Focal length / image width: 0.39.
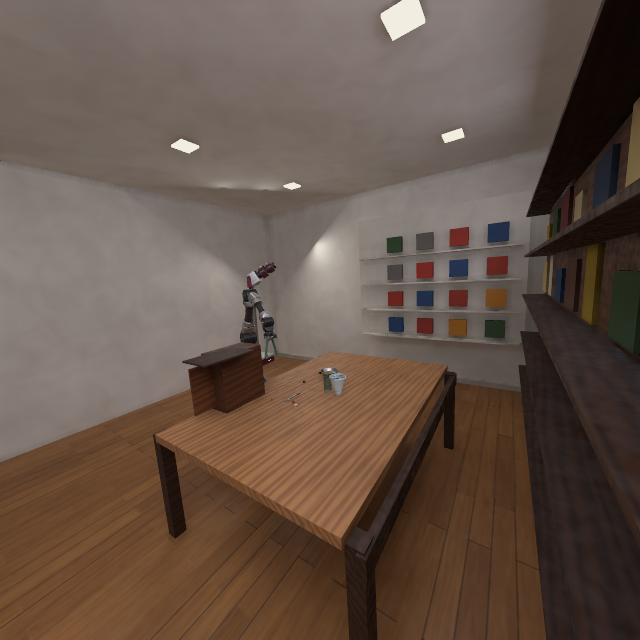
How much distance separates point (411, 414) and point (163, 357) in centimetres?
375.5

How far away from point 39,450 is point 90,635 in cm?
250.6

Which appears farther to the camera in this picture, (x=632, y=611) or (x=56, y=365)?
(x=56, y=365)

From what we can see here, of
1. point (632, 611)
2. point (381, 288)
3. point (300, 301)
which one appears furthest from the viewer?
point (300, 301)

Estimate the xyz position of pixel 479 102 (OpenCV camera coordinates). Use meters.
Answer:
(1.314, -1.791, 2.249)

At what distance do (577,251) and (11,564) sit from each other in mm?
3837

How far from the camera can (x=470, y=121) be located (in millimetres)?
2531

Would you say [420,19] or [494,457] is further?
[494,457]

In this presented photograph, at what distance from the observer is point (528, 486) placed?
6.786 feet

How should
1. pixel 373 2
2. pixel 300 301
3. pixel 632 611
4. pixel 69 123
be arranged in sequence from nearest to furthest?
pixel 632 611 < pixel 373 2 < pixel 69 123 < pixel 300 301

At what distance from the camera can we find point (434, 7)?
1414 mm

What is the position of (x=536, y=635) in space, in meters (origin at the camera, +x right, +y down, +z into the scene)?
(0.979, 1.427, 1.235)

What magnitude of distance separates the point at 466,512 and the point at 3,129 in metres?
4.60

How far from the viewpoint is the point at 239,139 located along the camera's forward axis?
8.521 feet

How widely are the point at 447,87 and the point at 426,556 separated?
3175 mm

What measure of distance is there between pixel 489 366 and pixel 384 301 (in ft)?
5.68

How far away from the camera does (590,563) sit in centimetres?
60.9

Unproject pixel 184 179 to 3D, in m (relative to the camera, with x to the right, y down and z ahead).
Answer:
(-1.730, -1.794, 3.487)

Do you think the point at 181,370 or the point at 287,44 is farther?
the point at 181,370

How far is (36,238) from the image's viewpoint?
2.94 m

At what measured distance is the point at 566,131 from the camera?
0.96 m

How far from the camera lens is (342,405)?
1.88 m

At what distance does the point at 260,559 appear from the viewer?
1.65 metres
